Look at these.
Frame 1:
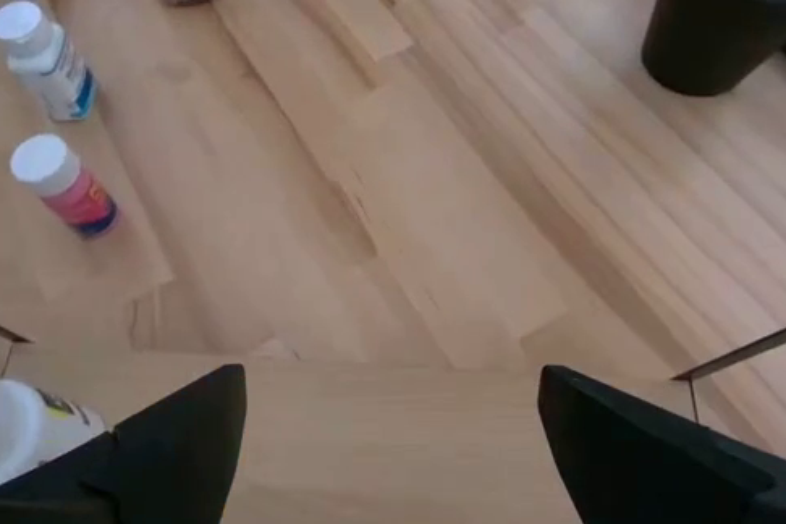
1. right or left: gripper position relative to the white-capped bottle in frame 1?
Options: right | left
right
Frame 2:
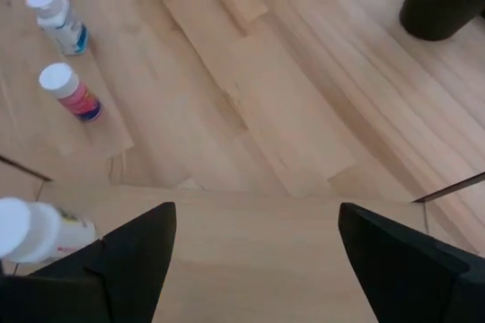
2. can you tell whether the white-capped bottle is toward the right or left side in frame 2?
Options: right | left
left
